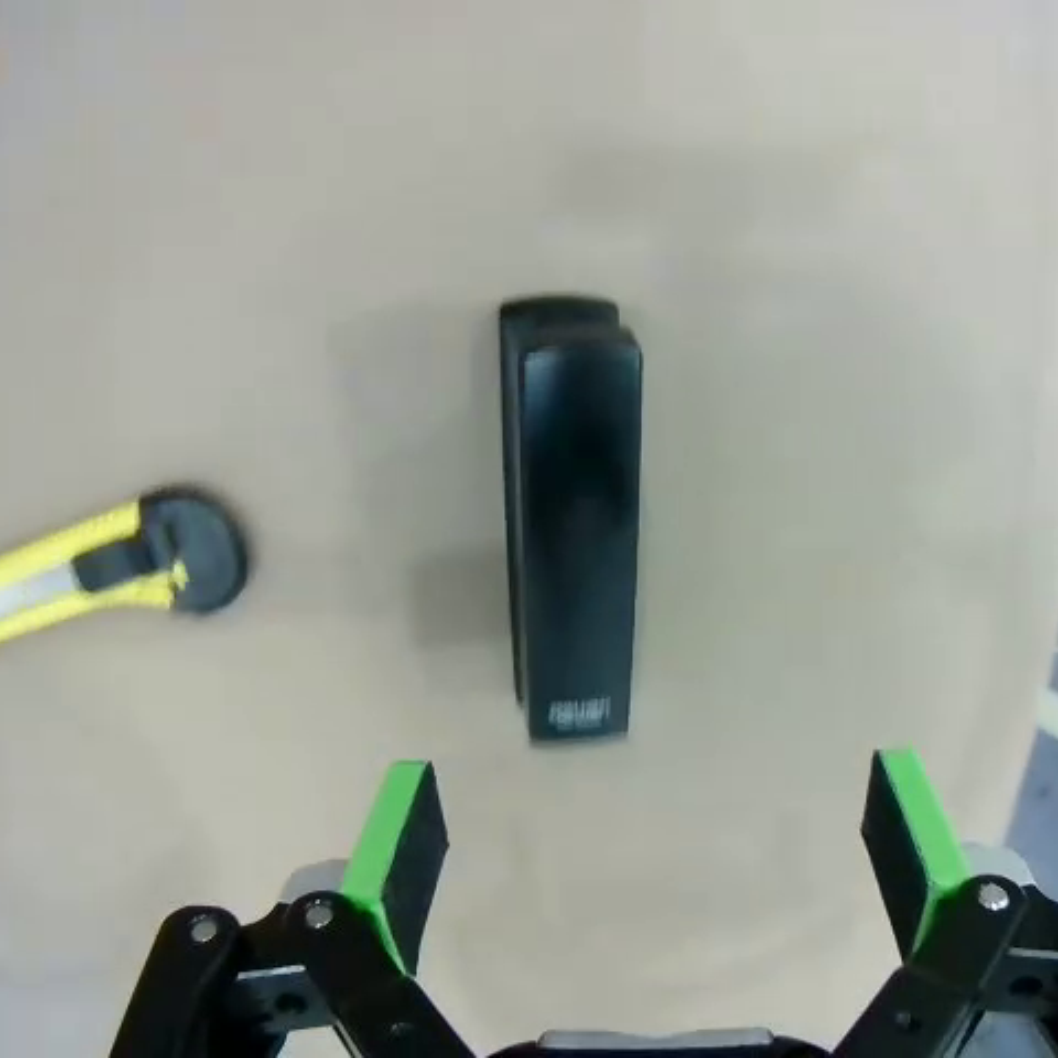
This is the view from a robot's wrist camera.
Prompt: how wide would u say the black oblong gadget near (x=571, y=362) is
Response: 3.1 cm wide.

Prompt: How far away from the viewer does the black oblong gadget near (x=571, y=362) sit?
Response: Looks like 16.8 cm.

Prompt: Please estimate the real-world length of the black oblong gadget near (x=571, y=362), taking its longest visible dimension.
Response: Roughly 11.9 cm.

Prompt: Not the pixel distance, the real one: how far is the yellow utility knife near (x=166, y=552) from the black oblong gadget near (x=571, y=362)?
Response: My estimate is 13.0 cm.

